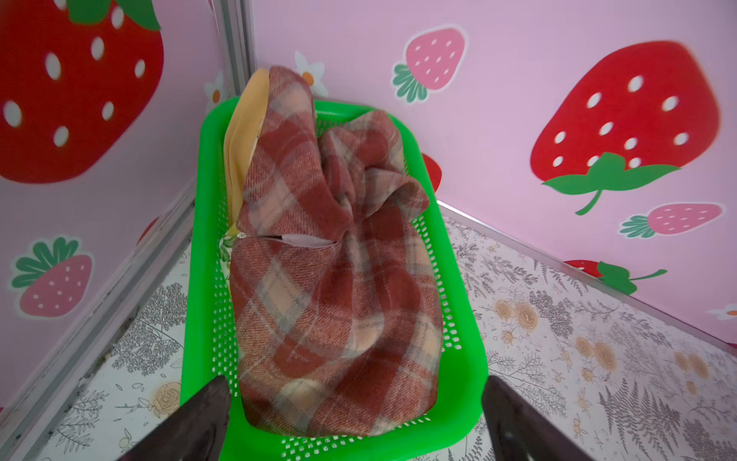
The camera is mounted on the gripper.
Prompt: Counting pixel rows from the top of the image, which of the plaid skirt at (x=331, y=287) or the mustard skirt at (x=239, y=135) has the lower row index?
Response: the mustard skirt

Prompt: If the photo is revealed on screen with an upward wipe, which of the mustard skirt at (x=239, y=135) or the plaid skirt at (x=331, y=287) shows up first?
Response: the plaid skirt

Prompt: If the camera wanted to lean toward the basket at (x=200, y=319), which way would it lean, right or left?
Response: left

